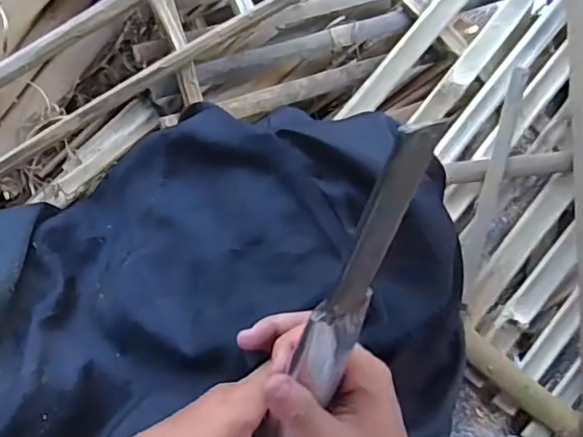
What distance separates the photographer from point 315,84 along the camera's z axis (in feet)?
2.069

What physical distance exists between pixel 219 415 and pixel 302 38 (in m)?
0.432

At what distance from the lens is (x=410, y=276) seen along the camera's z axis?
43.1 cm

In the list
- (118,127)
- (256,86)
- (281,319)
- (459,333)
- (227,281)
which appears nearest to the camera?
(281,319)

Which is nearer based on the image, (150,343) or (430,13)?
(150,343)

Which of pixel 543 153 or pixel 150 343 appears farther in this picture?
pixel 543 153

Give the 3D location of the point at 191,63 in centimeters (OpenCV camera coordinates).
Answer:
(-10.1, -15.0, 57.3)

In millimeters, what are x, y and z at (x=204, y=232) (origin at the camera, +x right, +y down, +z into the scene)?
(-72, 12, 460)

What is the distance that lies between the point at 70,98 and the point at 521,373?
564mm

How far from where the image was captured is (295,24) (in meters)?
0.634

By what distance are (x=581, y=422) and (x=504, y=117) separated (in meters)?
0.344

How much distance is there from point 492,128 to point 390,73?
0.127 m

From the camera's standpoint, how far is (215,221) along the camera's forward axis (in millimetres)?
458

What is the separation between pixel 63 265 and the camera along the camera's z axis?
50.4cm

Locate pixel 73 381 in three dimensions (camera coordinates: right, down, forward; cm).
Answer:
(-17.5, 13.1, 43.3)

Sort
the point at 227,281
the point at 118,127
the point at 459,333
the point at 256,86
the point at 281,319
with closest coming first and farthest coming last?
1. the point at 281,319
2. the point at 227,281
3. the point at 459,333
4. the point at 118,127
5. the point at 256,86

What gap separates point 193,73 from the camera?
0.575 m

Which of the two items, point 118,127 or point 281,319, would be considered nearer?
point 281,319

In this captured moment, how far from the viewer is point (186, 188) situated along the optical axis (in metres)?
0.479

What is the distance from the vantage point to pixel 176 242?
1.547ft

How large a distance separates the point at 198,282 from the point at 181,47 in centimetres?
24.1

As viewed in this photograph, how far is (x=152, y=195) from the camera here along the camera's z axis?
0.496m

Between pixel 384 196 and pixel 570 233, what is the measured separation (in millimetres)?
503
